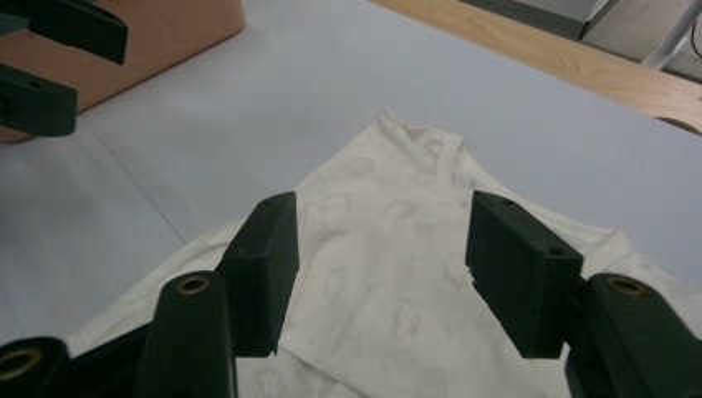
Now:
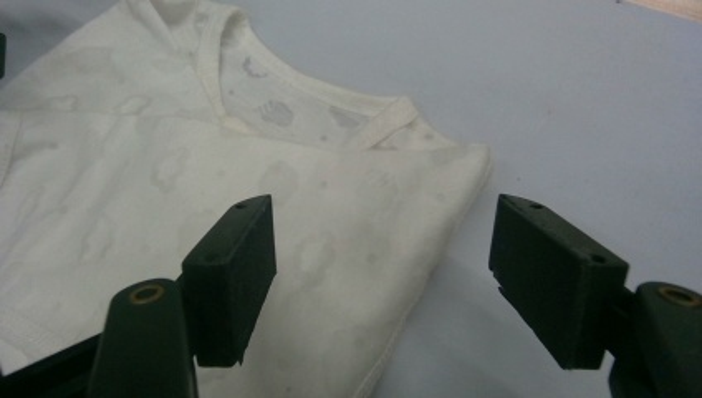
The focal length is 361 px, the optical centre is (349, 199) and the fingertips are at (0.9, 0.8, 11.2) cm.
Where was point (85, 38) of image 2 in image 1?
[353, 150]
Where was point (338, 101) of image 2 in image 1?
[558, 225]
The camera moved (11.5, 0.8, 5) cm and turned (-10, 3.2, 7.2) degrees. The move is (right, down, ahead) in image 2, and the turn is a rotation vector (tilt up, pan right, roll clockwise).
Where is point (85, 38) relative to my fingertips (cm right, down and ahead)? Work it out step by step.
In image 1: (353, 150)
Lens distortion: small
With the camera's turn undone = (353, 150) rotated by (10, -3.2, -7.2) degrees = (322, 85)
Parallax in x = 322 - 85 = 237 px
Pixels from centre = 322 - 349 = -27 px
Depth = (focal length * move right - pixels from centre * move ahead) / parallax = (361 * 11.5 - (-27) * 5) / 237 = (4151.5 - (-135)) / 237 = 4286.5 / 237 = 18.1 cm
Right of the camera ≈ -13.4 cm
Down from the camera ≈ -8.1 cm
From the fingertips = (right, down, depth) - fingertips = (-13.4, -8.1, 18.1) - (0.9, 0.8, 11.2) = (-14.3, -8.9, 6.9) cm
Between the fingers? no
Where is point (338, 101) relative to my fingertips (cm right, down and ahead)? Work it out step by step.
In image 1: (558, 225)
Lens distortion: small
With the camera's turn undone = (558, 225) rotated by (10, -3.2, -7.2) degrees = (531, 137)
Parallax in x = 531 - 338 = 193 px
Pixels from centre = 531 - 349 = 182 px
Depth = (focal length * move right - pixels from centre * move ahead) / parallax = (361 * 11.5 - 182 * 5) / 193 = (4151.5 - 910) / 193 = 3241.5 / 193 = 16.8 cm
Right of the camera = (x - centre x) * depth / focal length = (338 - 349) * 16.8 / 361 = -0.5 cm
Down from the camera = (y - centre y) * depth / focal length = (101 - 199) * 16.8 / 361 = -4.6 cm
From the fingertips = (right, down, depth) - fingertips = (-0.5, -4.6, 16.8) - (0.9, 0.8, 11.2) = (-1.4, -5.4, 5.6) cm
Between the fingers? no
